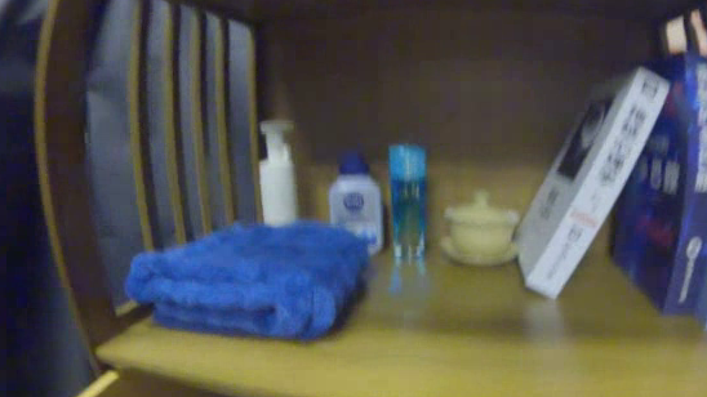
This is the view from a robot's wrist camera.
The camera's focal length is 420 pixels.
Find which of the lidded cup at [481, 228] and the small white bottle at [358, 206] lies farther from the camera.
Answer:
the small white bottle
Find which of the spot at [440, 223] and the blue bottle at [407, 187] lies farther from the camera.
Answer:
the spot at [440, 223]
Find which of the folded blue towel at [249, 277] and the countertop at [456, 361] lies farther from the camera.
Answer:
the folded blue towel
